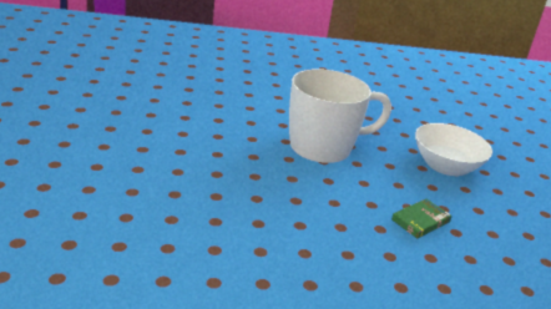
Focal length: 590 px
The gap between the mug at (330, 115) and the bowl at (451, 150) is 37 mm.
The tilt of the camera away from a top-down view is 59 degrees.
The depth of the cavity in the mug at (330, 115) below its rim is 78 mm.
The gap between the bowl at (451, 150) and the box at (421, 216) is 63 mm.
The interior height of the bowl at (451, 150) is 24 mm.
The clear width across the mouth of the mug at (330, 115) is 89 mm.
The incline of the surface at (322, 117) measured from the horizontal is 87 degrees.
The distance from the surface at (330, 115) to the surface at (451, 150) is 188 mm.
